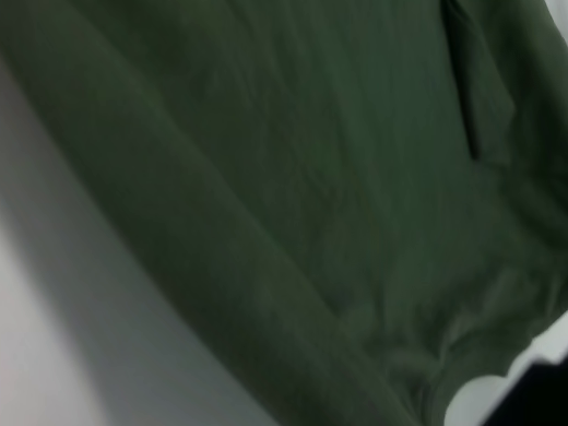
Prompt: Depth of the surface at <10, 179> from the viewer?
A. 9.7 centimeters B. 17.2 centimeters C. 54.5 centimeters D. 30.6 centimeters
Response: B

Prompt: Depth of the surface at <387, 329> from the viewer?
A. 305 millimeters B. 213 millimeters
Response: A

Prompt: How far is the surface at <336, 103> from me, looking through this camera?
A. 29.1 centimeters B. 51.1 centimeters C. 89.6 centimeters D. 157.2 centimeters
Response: A

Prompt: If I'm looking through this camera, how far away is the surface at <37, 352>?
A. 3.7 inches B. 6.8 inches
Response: B

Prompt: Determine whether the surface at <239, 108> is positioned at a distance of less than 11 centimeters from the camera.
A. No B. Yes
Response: A

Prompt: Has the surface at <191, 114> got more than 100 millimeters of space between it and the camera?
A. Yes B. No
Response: A

